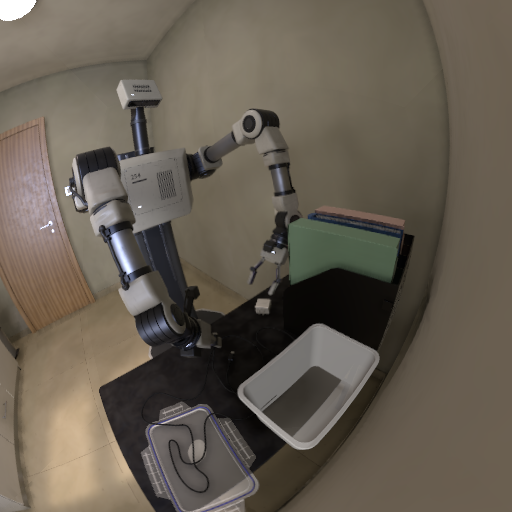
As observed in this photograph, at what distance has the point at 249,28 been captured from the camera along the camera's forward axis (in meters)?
0.73

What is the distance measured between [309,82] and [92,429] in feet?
7.08

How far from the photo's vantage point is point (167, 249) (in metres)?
1.00

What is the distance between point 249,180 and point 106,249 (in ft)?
6.02

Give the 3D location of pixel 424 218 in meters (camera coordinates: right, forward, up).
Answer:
(0.610, 0.626, 0.136)

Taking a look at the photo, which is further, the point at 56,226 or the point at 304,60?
the point at 56,226

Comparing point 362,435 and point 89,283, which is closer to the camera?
point 362,435

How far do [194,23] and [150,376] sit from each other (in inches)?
83.09

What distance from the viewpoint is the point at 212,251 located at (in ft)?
6.29

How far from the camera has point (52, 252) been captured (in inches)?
61.31

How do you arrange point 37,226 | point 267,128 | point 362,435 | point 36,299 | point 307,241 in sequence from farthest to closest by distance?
1. point 36,299
2. point 37,226
3. point 267,128
4. point 307,241
5. point 362,435

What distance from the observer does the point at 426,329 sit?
0.677 feet

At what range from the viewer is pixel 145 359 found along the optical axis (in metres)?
1.32

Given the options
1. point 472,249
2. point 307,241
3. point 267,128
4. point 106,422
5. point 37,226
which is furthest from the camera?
point 37,226

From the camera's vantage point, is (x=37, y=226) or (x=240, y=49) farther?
(x=37, y=226)

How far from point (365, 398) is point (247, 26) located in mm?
2143

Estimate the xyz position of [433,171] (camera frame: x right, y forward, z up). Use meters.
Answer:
(0.603, 0.538, 0.287)

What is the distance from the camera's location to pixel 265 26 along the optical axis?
672mm

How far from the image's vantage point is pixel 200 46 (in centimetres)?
101.1

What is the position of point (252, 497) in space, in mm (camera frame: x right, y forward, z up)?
(-15, 537, -1048)

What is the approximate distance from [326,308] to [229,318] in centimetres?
33.1

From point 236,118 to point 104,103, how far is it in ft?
5.65

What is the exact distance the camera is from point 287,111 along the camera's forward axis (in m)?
0.86
